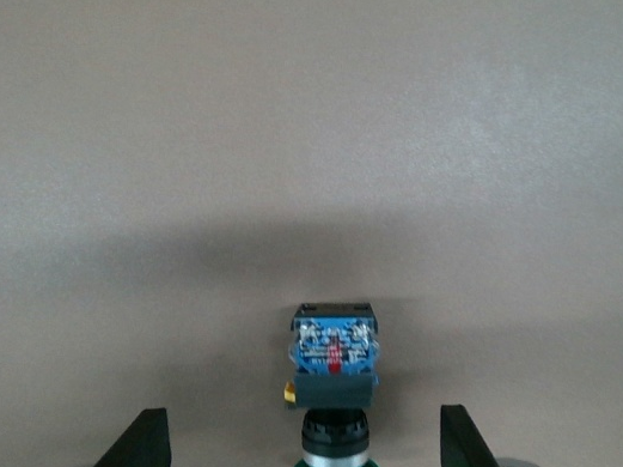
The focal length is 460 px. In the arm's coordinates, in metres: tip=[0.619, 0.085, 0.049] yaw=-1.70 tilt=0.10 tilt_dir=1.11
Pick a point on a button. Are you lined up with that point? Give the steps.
Button: pixel (333, 402)
Where the gripper would land: (312, 391)
Error right in the picture ≈ 0.008 m
Error up in the picture ≈ -0.006 m
Picture right, in the arm's axes = (cos(yaw), sin(yaw)) = (cos(-1.70), sin(-1.70)) = (-0.129, -0.992)
Picture up, in the arm's axes = (-sin(yaw), cos(yaw)) = (0.992, -0.129)
Move = error right · picture right + error up · picture up = 0.008 · (-0.129, -0.992) + (-0.006) · (0.992, -0.129) = (-0.007, -0.007) m
Goal = tip + move = (0.619, 0.085) + (-0.007, -0.007) = (0.612, 0.078) m
Distance to move = √((-0.007)² + (-0.007)²) = 0.010 m
Lined up (within 0.02 m)? 0.010 < 0.02, so yes
